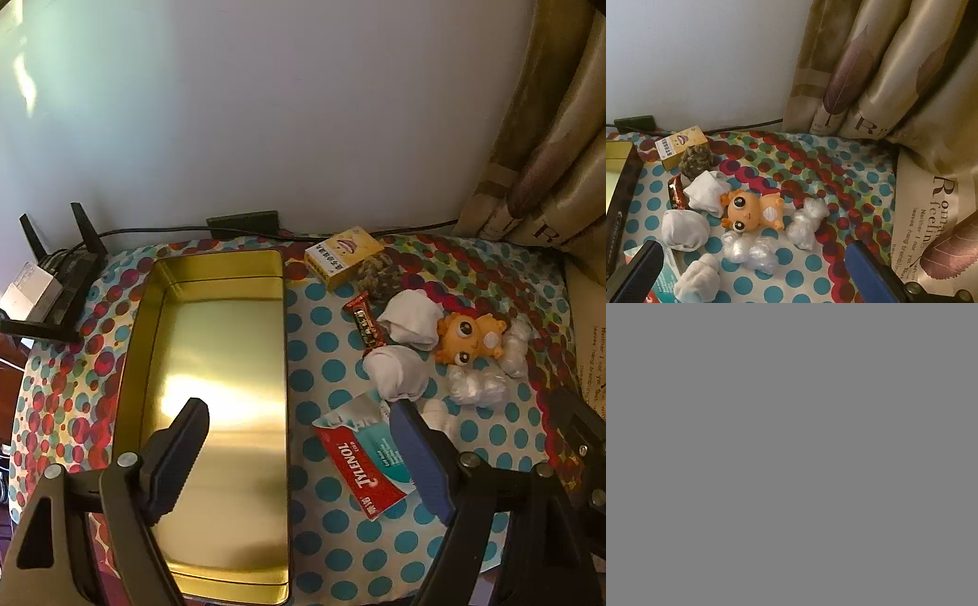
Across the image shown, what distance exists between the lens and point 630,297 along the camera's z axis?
0.050 meters

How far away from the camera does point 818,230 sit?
0.970 ft

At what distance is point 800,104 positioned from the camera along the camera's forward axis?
14.97 inches

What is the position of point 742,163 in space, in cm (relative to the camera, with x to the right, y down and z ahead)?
(-8.2, 2.0, 35.2)

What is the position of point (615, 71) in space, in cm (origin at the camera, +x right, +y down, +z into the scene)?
(-30.3, -16.0, 27.4)

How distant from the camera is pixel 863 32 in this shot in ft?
0.814

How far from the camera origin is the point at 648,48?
0.876 ft

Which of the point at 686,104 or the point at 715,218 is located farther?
the point at 686,104

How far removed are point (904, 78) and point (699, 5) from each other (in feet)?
0.995

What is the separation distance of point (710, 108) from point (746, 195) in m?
0.199

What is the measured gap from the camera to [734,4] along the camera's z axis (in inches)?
10.02

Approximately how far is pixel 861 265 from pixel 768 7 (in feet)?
1.064

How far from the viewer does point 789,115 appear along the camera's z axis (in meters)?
0.392

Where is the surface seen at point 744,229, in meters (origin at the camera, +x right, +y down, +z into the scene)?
(-0.058, 0.097, 0.252)

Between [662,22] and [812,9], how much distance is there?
22.1 centimetres

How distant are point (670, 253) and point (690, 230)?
4.2cm

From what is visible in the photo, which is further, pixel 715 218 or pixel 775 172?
pixel 775 172

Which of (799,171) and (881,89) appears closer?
(881,89)

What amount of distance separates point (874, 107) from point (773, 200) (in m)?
0.210

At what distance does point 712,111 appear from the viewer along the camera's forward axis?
0.381 metres

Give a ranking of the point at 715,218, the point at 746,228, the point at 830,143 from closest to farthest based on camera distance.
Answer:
the point at 746,228 < the point at 715,218 < the point at 830,143

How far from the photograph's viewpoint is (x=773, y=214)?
26.1 cm

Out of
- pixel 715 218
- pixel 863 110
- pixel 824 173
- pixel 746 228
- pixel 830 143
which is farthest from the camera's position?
pixel 830 143
